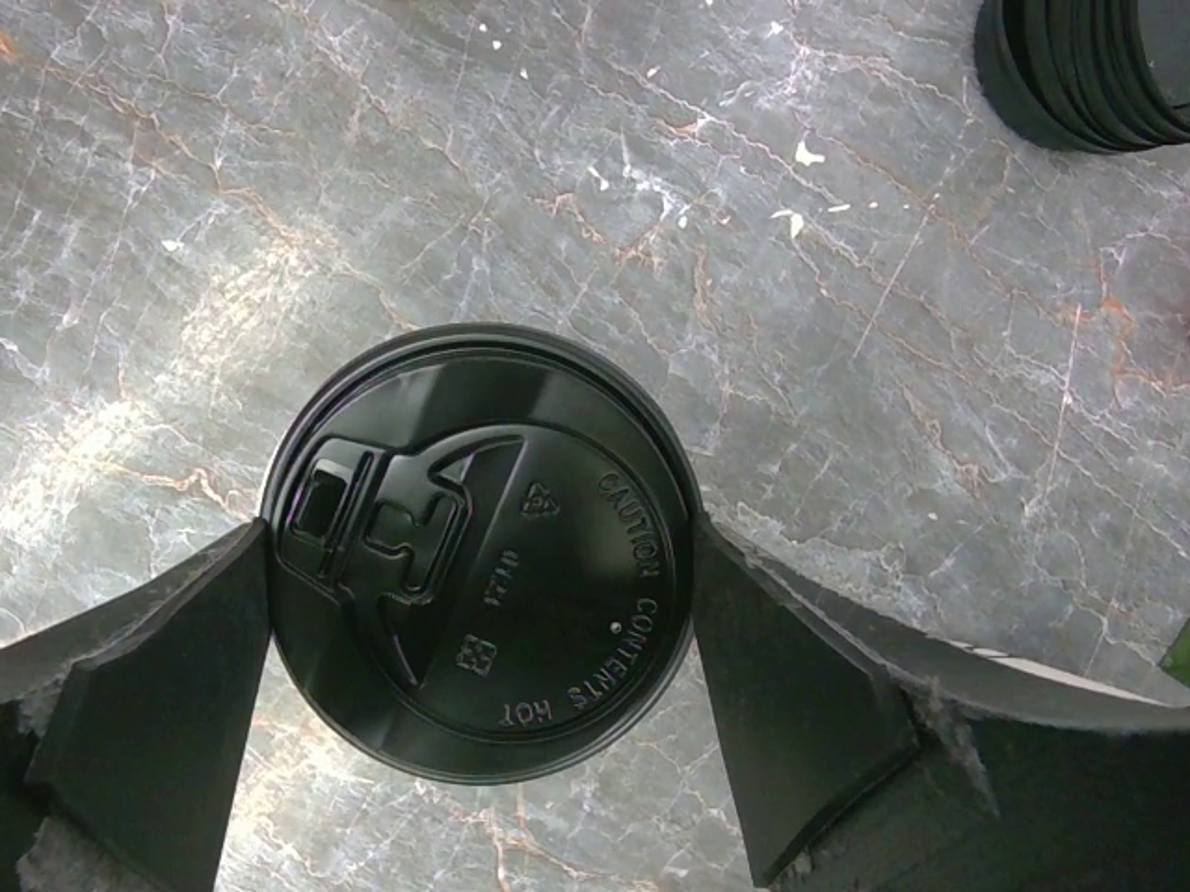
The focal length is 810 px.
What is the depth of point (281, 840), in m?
0.295
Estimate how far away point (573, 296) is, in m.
0.288
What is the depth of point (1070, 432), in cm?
30.7
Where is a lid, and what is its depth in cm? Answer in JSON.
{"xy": [480, 506], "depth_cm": 14.8}
